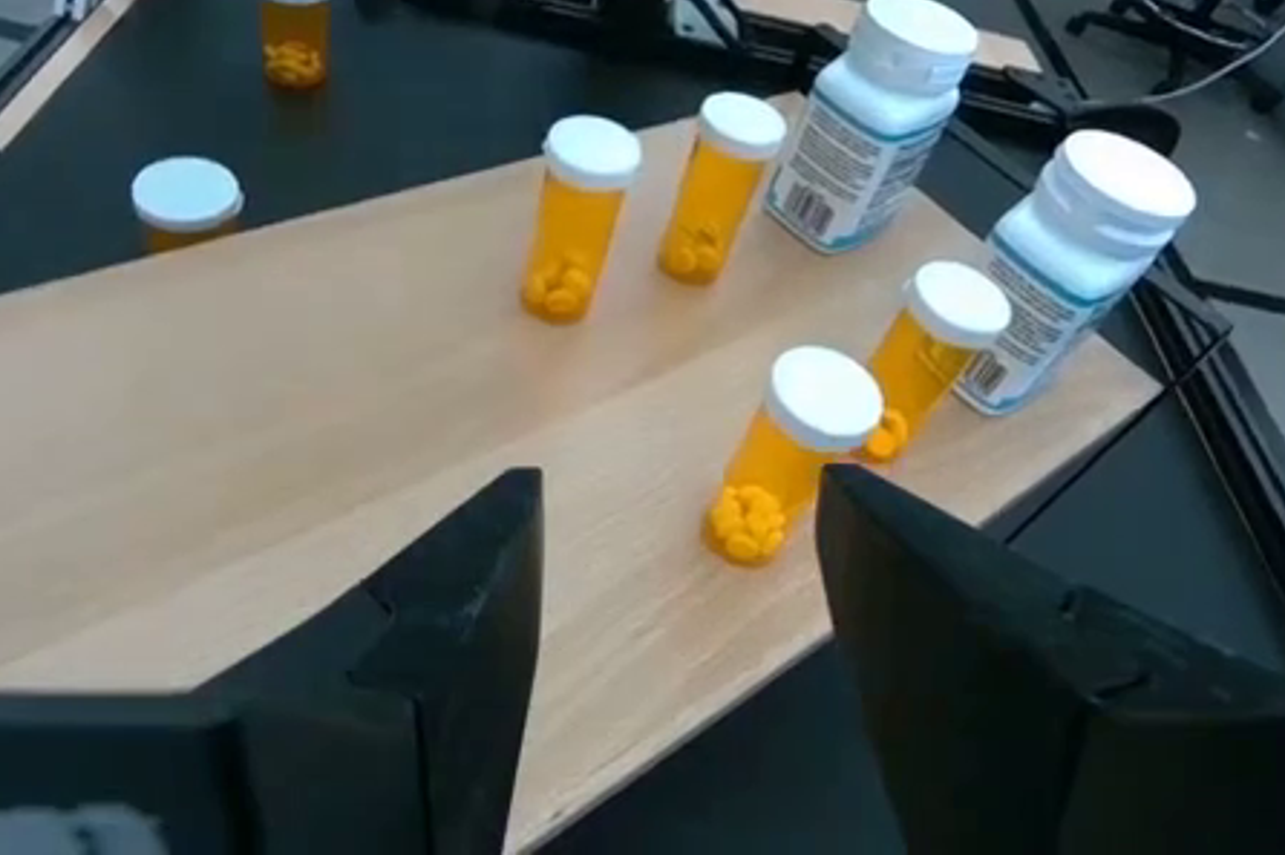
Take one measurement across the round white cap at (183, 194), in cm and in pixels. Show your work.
Physical span ≈ 4.5 cm
Edge pixels: (133, 194), (240, 194)
Apparent span = 240 − 133 = 107 px
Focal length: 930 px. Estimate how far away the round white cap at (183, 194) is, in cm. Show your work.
Depth = focal length × physical span / apparent span = 930 × 4.5 / 107 = 39.1 cm
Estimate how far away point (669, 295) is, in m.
0.312
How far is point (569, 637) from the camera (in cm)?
22.1
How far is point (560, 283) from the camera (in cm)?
28.3
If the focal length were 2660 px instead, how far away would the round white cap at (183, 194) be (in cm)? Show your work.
Depth = focal length × physical span / apparent span = 2660 × 4.5 / 107 = 111.9 cm
